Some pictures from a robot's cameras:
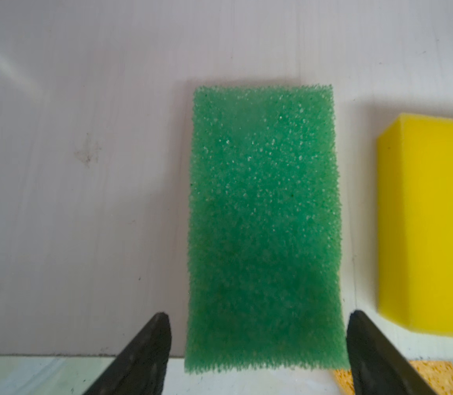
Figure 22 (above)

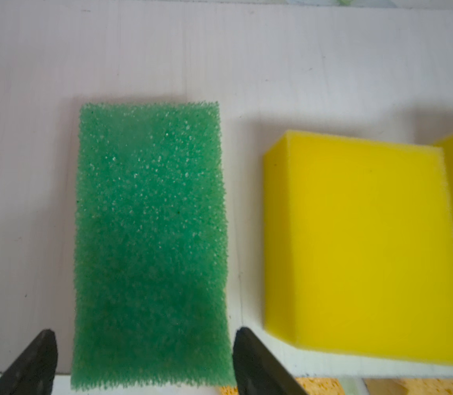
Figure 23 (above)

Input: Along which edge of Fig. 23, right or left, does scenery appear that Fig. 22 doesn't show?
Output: right
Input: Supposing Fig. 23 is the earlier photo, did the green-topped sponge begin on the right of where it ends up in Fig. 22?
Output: no
